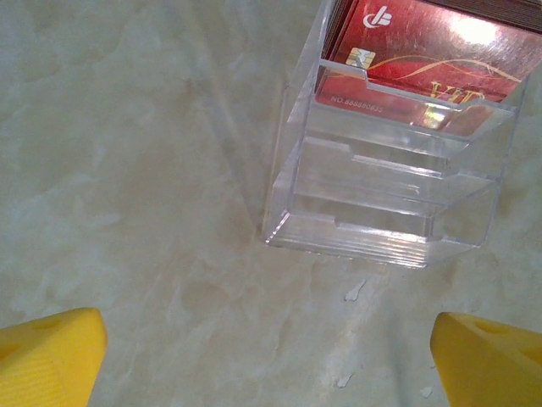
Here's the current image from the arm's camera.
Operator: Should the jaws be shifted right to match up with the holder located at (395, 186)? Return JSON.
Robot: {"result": true}
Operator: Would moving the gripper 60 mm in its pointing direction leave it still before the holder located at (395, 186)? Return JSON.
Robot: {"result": true}
